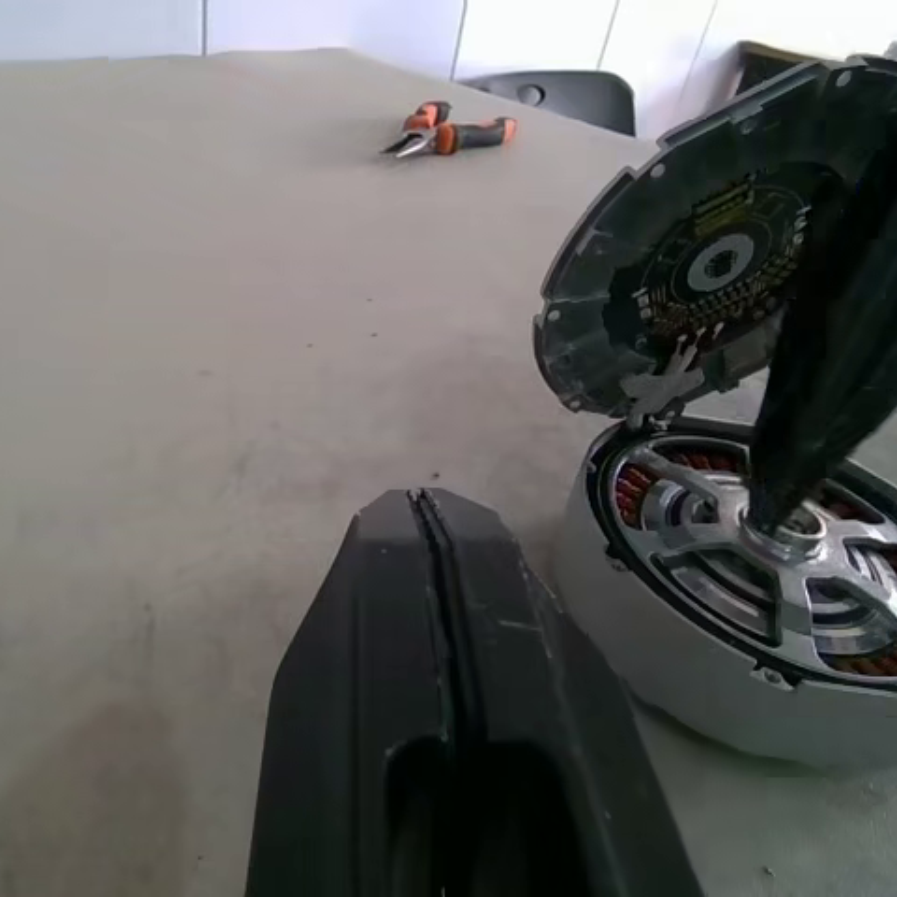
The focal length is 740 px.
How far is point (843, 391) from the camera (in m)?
0.125
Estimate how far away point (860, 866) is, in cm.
14.0
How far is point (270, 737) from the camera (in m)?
0.062
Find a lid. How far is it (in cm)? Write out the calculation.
Position in the image: (669, 288)
Endpoints: (598, 412), (816, 63)
Span in pixels = √((816 - 598)² + (412 - 63)²) = 411 px
Real span ≈ 7.7 cm
Depth = focal length · real span / span in pixels = 740 · 7.7 / 411 = 13.9 cm
